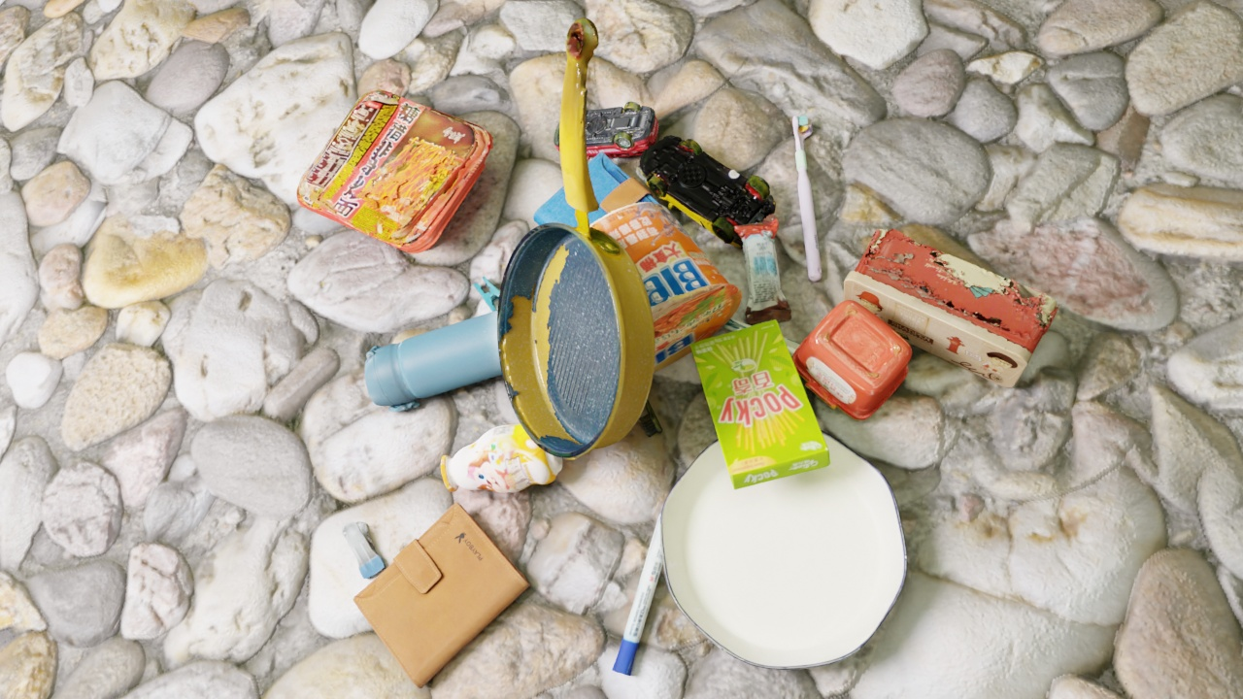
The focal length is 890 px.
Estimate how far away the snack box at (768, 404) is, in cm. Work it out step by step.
Opposite edges: (738, 329), (783, 477)
Physical size ≈ 13.6 cm
Apparent size = √((783 - 738)² + (477 - 329)²) = 155 px
Distance = focal length · physical size / apparent size = 890 · 13.6 / 155 = 78.1 cm
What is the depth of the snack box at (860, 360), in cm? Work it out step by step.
Opposite edges: (815, 327), (892, 395)
Physical size ≈ 9.1 cm
Apparent size = √((892 - 815)² + (395 - 327)²) = 103 px
Distance = focal length · physical size / apparent size = 890 · 9.1 / 103 = 78.6 cm
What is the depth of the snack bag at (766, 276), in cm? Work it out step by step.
Opposite edges: (768, 216), (782, 321)
Physical size ≈ 10.3 cm
Apparent size = √((782 - 768)² + (321 - 216)²) = 106 px
Distance = focal length · physical size / apparent size = 890 · 10.3 / 106 = 86.5 cm
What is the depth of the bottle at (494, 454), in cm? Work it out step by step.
Opposite edges: (445, 486), (560, 457)
Physical size ≈ 11.1 cm
Apparent size = √((560 - 445)² + (486 - 457)²) = 119 px
Distance = focal length · physical size / apparent size = 890 · 11.1 / 119 = 83.0 cm
